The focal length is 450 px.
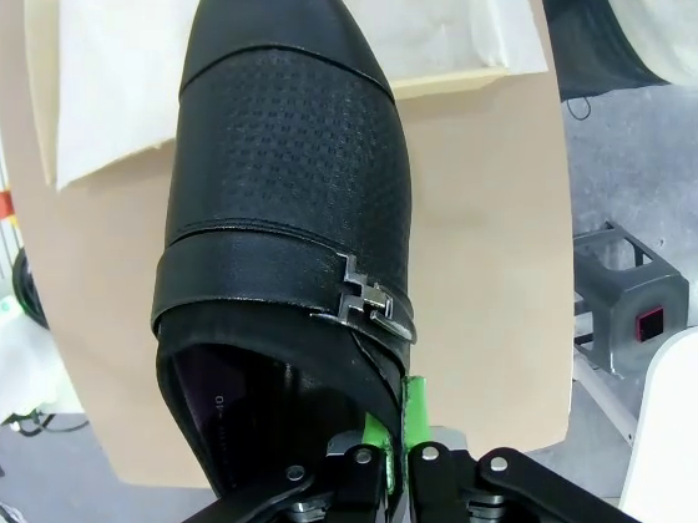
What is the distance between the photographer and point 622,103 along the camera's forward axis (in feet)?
3.82

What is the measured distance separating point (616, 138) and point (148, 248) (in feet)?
4.39

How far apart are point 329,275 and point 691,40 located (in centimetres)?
45.3

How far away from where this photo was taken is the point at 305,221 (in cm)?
12.2

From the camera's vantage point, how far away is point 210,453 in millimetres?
123

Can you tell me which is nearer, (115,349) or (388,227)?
(388,227)

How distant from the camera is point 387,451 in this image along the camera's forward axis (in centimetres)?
11.0

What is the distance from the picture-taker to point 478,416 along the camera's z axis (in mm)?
466

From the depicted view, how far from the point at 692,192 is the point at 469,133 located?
137.1cm

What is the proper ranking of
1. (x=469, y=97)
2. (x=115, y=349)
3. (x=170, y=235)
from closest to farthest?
1. (x=170, y=235)
2. (x=469, y=97)
3. (x=115, y=349)

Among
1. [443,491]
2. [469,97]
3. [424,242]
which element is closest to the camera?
[443,491]

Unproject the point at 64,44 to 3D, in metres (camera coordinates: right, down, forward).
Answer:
(-0.289, -0.218, 0.354)

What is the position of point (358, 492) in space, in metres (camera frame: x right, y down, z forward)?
(0.002, 0.049, 0.087)

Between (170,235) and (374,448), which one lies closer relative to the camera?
(374,448)

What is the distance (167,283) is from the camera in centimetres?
11.5

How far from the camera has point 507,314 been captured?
17.03 inches

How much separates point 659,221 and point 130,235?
152.6 centimetres

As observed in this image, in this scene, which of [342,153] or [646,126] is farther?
[646,126]

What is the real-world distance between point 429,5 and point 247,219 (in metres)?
0.33

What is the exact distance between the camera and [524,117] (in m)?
0.38

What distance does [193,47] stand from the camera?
0.15 metres

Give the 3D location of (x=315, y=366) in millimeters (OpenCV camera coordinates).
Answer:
(-8, 25, 107)

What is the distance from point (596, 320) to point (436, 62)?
919 mm
